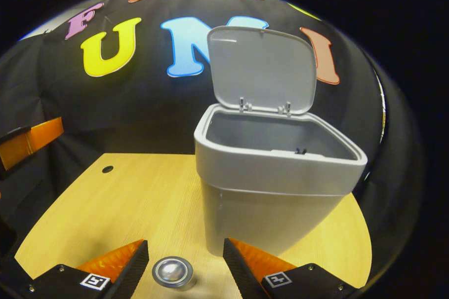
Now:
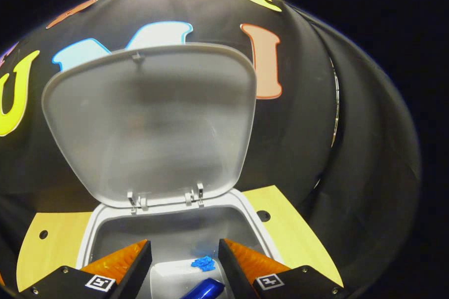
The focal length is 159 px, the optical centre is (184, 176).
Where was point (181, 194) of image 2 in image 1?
[274, 107]
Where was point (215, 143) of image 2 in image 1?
[293, 76]
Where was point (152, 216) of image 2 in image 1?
[253, 118]
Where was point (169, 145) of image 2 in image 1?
[272, 71]
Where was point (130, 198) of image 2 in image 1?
[241, 100]
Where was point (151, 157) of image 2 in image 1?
[262, 75]
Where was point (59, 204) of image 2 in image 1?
[137, 142]
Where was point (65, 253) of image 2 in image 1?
[131, 180]
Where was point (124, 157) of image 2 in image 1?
[248, 72]
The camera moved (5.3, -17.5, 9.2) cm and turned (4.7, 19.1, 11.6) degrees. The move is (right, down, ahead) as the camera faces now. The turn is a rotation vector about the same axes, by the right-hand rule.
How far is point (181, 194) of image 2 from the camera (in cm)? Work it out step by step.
Match in image 1: (274, 107)
Lens distortion: too large to triangulate
Depth ≈ 19.4 cm
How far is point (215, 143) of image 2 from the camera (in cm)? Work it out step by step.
Match in image 1: (293, 76)
Lens distortion: too large to triangulate
Depth ≈ 14.4 cm
